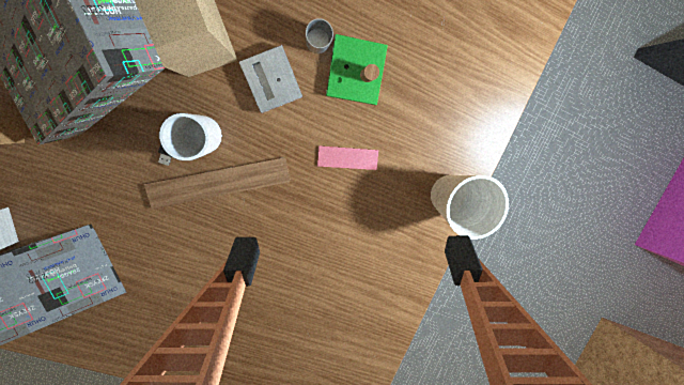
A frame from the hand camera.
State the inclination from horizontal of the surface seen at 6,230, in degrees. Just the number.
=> 90
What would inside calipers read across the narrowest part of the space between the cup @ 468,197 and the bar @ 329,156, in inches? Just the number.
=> 3.3
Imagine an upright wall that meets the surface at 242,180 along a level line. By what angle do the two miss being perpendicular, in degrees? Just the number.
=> 0
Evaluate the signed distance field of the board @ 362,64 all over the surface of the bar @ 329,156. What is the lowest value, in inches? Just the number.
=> 2.3
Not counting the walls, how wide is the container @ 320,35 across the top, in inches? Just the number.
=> 1.1
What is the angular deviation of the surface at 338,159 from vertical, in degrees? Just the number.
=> 90
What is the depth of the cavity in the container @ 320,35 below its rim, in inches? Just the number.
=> 1.3
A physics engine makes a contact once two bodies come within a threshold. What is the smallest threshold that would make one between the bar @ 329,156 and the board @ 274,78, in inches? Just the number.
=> 2.5
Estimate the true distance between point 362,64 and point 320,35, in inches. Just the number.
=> 2.4
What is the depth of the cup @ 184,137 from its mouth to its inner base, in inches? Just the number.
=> 2.6
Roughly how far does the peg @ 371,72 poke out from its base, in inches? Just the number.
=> 1.0
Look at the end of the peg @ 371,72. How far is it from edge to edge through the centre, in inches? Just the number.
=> 0.7
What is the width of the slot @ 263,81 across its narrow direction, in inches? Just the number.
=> 0.4
